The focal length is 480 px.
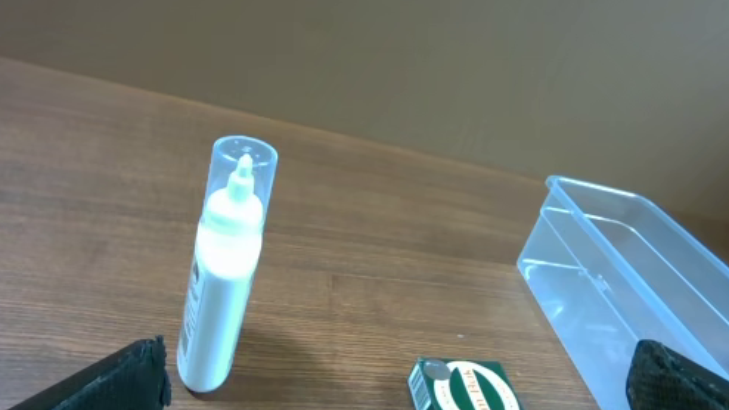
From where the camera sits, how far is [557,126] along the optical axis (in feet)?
2.13

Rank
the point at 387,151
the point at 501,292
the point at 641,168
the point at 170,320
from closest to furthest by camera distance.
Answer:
1. the point at 170,320
2. the point at 501,292
3. the point at 387,151
4. the point at 641,168

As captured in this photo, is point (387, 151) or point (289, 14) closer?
point (289, 14)

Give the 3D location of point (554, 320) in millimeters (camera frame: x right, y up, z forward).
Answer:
(166, -101, 408)

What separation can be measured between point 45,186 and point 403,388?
309 millimetres

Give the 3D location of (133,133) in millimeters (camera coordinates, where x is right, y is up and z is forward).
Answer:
(-225, 70, 483)

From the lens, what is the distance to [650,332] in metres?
0.31

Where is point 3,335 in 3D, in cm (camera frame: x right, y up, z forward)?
(-19.3, -7.0, 27.2)

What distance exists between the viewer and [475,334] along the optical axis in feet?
1.23

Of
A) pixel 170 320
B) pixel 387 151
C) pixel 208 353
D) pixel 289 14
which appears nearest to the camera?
pixel 208 353

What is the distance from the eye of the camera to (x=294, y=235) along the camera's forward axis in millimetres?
420

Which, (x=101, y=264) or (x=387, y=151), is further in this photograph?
(x=387, y=151)

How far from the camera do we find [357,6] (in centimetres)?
53.7

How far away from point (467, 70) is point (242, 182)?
445 millimetres

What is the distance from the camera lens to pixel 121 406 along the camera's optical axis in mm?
84

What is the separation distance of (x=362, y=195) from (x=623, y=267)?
0.26 meters

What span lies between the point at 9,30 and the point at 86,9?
82mm

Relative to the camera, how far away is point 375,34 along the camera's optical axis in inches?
21.94

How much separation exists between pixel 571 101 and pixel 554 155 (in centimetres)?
8.5

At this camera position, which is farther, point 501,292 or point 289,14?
point 289,14

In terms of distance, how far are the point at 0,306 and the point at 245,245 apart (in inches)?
6.49

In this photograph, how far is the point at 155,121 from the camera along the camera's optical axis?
515 millimetres

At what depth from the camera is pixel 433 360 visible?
305 millimetres
